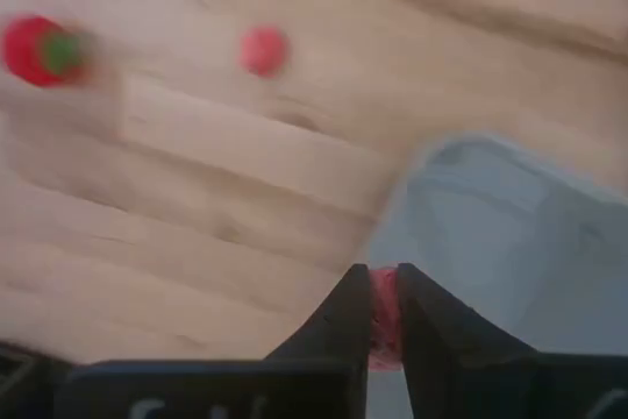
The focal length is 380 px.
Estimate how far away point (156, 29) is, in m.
0.229
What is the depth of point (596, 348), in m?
0.260
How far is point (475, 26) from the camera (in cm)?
22.2
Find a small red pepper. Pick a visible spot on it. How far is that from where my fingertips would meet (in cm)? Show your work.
Where the fingertips would meet: pixel (385, 275), depth ≈ 10.9 cm
Small red pepper: pixel (40, 47), depth ≈ 21.5 cm
Ahead = object depth − fingertip depth = 21.5 − 10.9 = 10.6 cm
Right of the fingertips ≈ -18.8 cm
Down from the fingertips ≈ -11.3 cm
Straight-line distance = √(ahead² + right² + down²) = √(10.6² + (-18.8)² + (-11.3)²) = 24.4 cm
